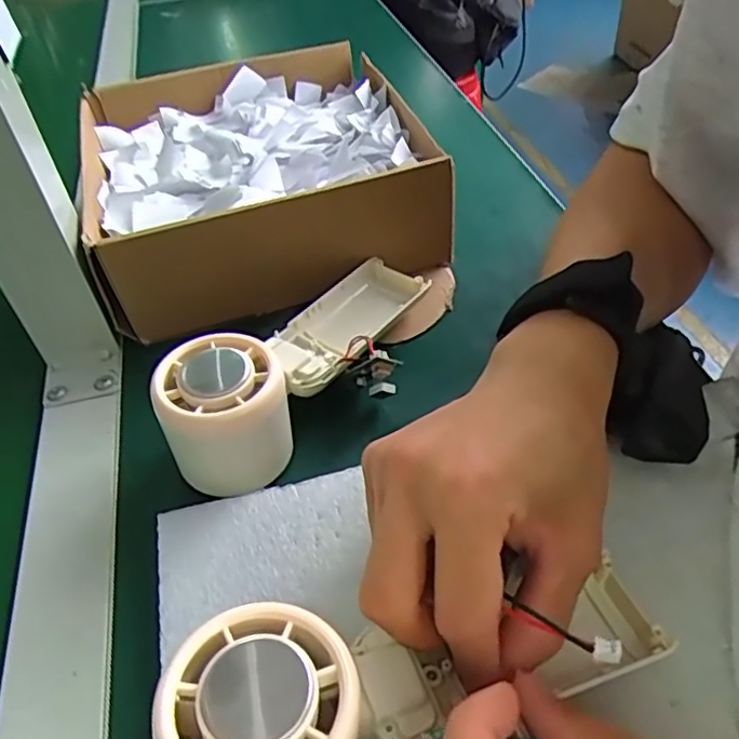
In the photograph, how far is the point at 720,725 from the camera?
0.698ft

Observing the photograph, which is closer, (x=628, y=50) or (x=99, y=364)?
(x=99, y=364)

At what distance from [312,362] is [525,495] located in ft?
0.47

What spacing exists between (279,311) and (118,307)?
9.0cm

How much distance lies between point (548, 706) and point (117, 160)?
395mm

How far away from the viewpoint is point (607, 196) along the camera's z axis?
1.138 ft

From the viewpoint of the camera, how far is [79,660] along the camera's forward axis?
25.3 centimetres

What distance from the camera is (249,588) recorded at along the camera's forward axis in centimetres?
25.6

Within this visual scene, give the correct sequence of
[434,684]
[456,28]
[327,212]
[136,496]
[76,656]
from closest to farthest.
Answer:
[434,684]
[76,656]
[136,496]
[327,212]
[456,28]

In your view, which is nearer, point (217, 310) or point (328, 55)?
point (217, 310)

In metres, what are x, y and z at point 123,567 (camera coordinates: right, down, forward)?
(-0.108, 0.087, 0.285)

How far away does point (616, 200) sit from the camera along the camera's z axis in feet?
1.12

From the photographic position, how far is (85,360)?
0.36m

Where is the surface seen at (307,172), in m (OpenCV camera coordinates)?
(-0.038, -0.120, 0.393)

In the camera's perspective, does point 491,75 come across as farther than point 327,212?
Yes

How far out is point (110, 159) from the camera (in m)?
0.43

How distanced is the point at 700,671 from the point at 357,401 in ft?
0.61

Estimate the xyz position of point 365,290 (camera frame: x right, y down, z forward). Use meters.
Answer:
(-0.002, -0.045, 0.370)

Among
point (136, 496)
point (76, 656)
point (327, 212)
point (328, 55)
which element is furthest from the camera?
point (328, 55)

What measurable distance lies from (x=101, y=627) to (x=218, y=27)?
37.30 inches

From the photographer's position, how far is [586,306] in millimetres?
263

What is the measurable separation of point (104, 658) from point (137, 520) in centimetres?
6.3

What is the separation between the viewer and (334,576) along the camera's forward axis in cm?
25.8
